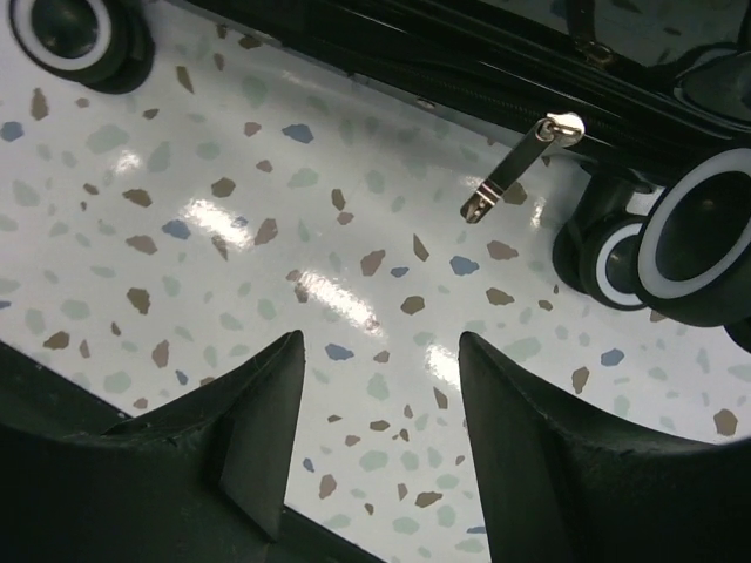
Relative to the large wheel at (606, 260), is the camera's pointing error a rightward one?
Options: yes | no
no

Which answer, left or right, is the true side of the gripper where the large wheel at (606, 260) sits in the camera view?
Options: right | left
right

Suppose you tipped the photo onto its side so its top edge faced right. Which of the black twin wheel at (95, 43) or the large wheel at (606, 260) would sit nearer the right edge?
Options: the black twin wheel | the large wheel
the black twin wheel

